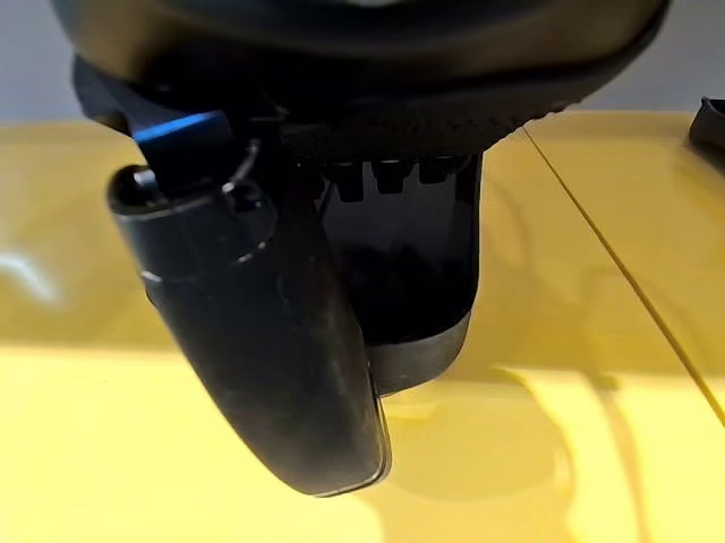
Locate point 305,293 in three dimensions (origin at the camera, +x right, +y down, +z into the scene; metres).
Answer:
(-0.009, 0.002, 0.055)

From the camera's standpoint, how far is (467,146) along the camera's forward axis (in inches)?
2.69

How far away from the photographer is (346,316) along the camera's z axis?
66mm

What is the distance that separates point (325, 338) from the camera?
2.41 inches

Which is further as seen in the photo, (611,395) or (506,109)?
(611,395)

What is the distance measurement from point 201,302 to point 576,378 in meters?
0.159

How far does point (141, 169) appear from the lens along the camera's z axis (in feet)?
0.184

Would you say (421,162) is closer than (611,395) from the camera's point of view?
Yes

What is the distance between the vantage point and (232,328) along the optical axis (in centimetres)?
5.5

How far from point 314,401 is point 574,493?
4.35 inches

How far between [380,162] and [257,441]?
7.2 cm

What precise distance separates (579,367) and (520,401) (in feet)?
0.119

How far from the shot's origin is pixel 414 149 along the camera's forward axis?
70mm

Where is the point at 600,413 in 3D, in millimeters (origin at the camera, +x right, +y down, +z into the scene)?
(97, 53, 139)

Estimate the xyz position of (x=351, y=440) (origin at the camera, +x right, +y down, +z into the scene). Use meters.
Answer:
(-0.002, 0.036, 0.078)

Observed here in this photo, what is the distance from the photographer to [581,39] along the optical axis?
0.145 ft

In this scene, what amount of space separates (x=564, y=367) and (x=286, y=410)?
0.138 m

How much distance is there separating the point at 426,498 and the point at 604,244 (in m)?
0.202

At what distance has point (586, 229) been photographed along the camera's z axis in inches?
9.36

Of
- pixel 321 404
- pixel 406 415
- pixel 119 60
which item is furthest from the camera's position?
pixel 406 415

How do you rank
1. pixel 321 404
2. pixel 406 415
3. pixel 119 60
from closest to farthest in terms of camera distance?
pixel 119 60, pixel 321 404, pixel 406 415

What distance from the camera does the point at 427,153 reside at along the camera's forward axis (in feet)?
0.234
